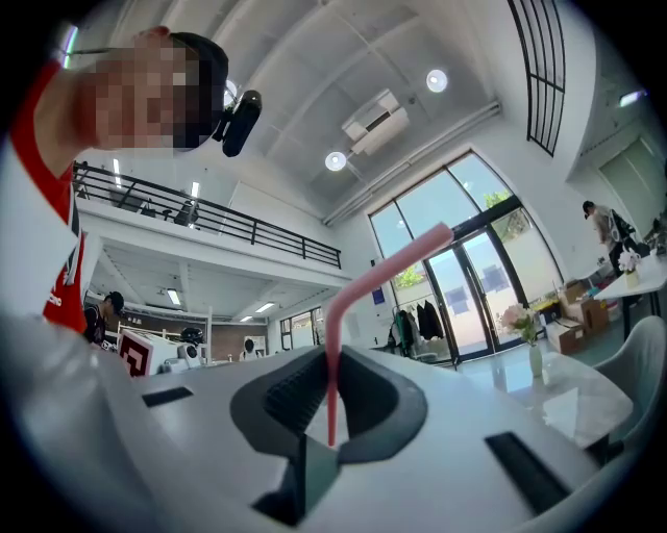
Is the distance from the camera to the spot at (x=451, y=208) smaller than the distance from the camera to the spot at (x=470, y=358)?
=> nope
What depth does the camera see the spot at (x=249, y=197) at? Give it in m. Round it.
=> 3.5 m
Between the spot at (x=414, y=175) and the spot at (x=252, y=217), how far is it? Give it in m. Round it.
=> 4.2 m
